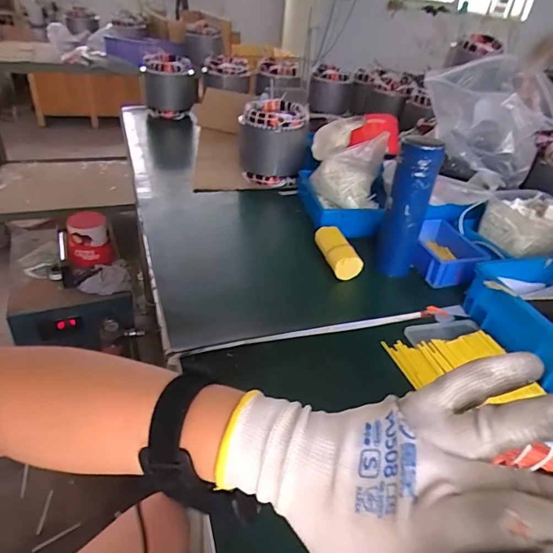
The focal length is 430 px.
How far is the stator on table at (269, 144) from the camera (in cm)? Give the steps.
Edges: (273, 97), (273, 181)
Actual span ≈ 19.7 cm
Apparent span = 181 - 97 = 84 px
Distance = focal length · actual span / apparent span = 430 · 19.7 / 84 = 100.8 cm
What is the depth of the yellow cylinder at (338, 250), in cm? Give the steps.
Edges: (322, 226), (354, 278)
Actual span ≈ 10.3 cm
Apparent span = √((354 - 322)² + (278 - 226)²) = 61 px
Distance = focal length · actual span / apparent span = 430 · 10.3 / 61 = 72.6 cm
